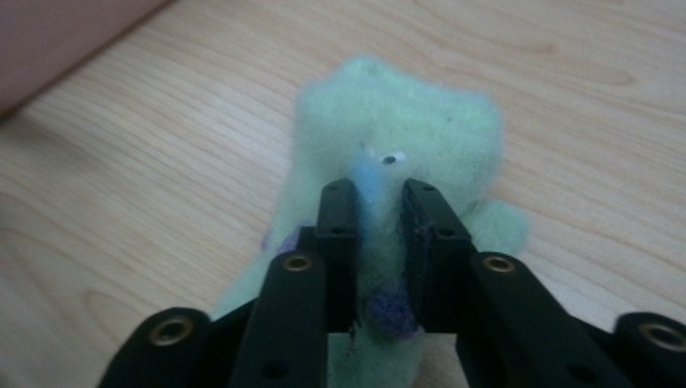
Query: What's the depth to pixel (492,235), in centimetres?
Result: 9.6 centimeters
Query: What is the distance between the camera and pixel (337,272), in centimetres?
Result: 7.0 centimeters
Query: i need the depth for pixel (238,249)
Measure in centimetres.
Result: 14.1 centimeters
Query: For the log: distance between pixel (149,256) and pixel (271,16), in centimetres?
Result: 14.7 centimeters
